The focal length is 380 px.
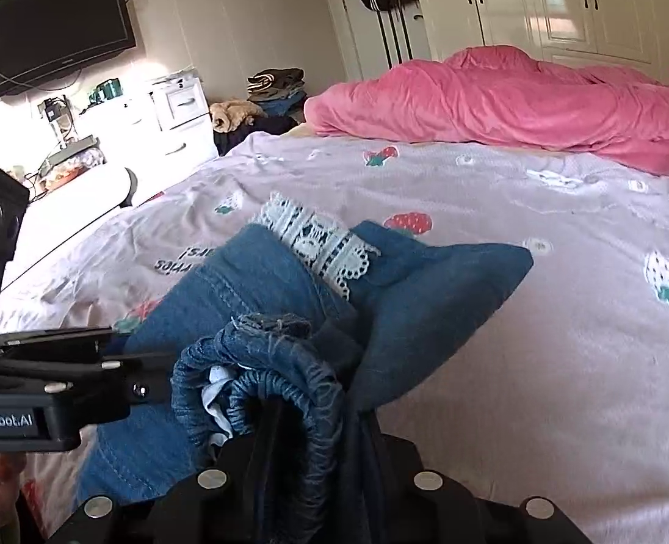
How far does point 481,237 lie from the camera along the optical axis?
14.98 inches

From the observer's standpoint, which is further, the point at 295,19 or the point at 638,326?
the point at 295,19

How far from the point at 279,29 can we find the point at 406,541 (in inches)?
121.05

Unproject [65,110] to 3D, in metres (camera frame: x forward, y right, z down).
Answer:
(1.226, -1.166, -0.762)

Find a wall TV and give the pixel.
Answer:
(54, 43)

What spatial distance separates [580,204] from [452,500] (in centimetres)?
47.1

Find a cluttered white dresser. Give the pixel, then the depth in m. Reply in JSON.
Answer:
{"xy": [176, 110], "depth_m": 1.456}

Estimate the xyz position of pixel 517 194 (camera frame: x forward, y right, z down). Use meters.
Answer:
(0.454, 0.245, -0.109)

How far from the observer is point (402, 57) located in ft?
9.769

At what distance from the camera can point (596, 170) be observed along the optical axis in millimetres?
447

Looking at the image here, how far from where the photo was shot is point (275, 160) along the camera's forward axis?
0.760 m

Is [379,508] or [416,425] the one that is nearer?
[379,508]

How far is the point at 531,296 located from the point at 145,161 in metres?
1.533

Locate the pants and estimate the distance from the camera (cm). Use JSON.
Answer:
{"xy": [262, 281], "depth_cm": 17.2}

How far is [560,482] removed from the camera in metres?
0.153

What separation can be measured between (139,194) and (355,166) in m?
1.121

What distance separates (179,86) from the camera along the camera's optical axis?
4.743ft

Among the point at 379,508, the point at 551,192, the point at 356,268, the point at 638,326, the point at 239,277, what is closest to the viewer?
the point at 379,508

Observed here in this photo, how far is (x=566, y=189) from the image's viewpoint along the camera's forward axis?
0.446 metres

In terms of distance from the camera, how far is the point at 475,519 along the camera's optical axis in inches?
2.30

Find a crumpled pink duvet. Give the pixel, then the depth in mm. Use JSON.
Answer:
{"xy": [536, 97], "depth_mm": 638}
